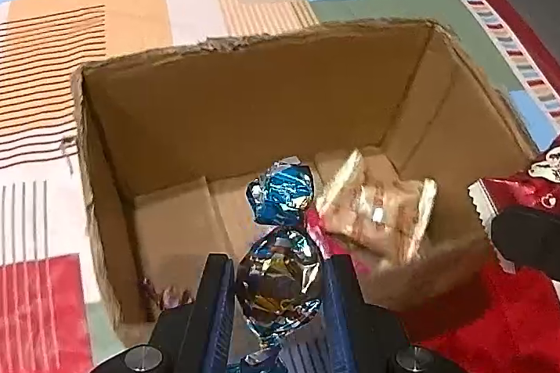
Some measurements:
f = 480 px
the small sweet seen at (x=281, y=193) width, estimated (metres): 0.017
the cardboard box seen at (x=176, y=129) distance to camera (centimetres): 30.7
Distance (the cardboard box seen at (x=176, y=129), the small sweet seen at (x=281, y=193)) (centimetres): 19.7
